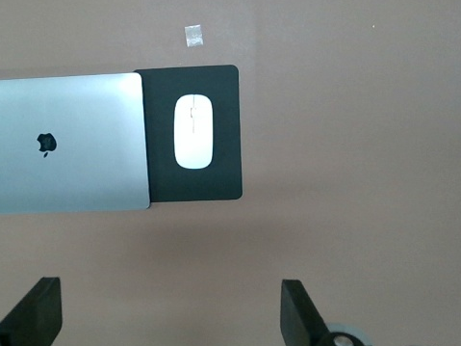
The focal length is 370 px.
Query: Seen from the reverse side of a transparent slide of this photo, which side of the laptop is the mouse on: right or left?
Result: left
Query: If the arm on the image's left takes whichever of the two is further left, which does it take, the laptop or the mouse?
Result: the laptop
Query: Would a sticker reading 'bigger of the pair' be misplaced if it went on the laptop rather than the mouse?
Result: no
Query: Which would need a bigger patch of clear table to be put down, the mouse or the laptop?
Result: the laptop
